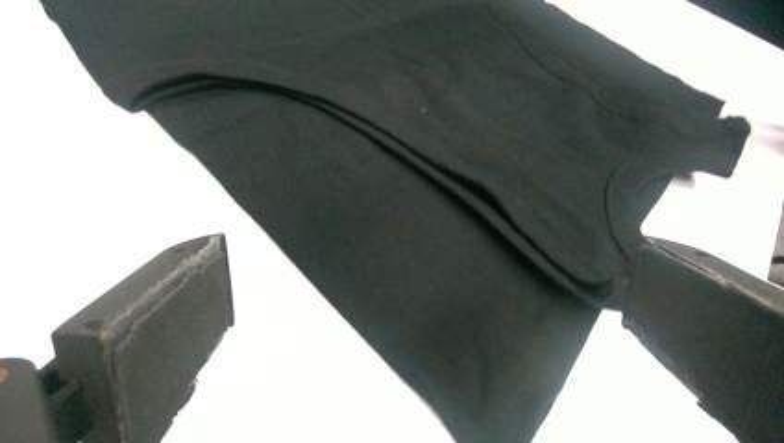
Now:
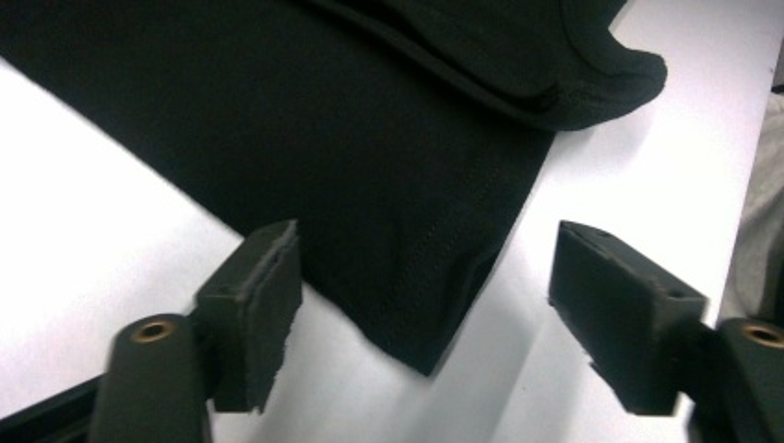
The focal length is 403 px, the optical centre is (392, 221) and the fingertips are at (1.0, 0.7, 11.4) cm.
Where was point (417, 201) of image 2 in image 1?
[500, 344]
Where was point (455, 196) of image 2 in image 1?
[527, 345]
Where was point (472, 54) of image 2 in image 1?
[544, 235]
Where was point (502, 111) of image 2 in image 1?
[567, 286]
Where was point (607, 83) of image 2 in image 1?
[643, 283]
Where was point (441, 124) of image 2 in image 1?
[517, 284]
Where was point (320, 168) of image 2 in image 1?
[430, 304]
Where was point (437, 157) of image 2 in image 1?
[514, 311]
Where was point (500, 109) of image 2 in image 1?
[565, 285]
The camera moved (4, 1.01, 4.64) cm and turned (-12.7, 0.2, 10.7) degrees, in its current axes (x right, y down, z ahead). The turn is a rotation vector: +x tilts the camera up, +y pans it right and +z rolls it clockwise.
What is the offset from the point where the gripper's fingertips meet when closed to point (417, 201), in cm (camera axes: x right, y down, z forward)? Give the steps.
Match in image 1: (500, 344)
Lens distortion: small
Corrected for the turn = (500, 344) rotated by (12.7, -0.2, -10.7) degrees = (507, 231)
Parallax in x = 507 - 417 = 90 px
Pixels from centre = 507 - 392 = 115 px
Depth = (focal length * move right - pixels from centre * move ahead) / parallax = (403 * 4 - 115 * 4.64) / 90 = (1612 - 533.6) / 90 = 1078.4 / 90 = 12.0 cm
Right of the camera = (x - centre x) * depth / focal length = (417 - 392) * 12.0 / 403 = 0.7 cm
Down from the camera = (y - centre y) * depth / focal length = (201 - 221) * 12.0 / 403 = -0.6 cm
From the fingertips = (right, down, depth) - fingertips = (0.7, -0.6, 12.0) - (1.0, 0.7, 11.4) = (-0.3, -1.3, 0.6) cm
Is that point where the fingertips would close? maybe
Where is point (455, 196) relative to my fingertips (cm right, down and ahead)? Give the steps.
Match in image 1: (527, 345)
Lens distortion: small
Corrected for the turn = (527, 345) rotated by (12.7, -0.2, -10.7) degrees = (533, 227)
Parallax in x = 533 - 455 = 78 px
Pixels from centre = 533 - 392 = 141 px
Depth = (focal length * move right - pixels from centre * move ahead) / parallax = (403 * 4 - 141 * 4.64) / 78 = (1612 - 654.24) / 78 = 957.76 / 78 = 12.3 cm
Right of the camera = (x - centre x) * depth / focal length = (455 - 392) * 12.3 / 403 = 1.9 cm
Down from the camera = (y - centre y) * depth / focal length = (196 - 221) * 12.3 / 403 = -0.8 cm
From the fingertips = (right, down, depth) - fingertips = (1.9, -0.8, 12.3) - (1.0, 0.7, 11.4) = (0.9, -1.5, 0.9) cm
Is that point where the fingertips would close? maybe
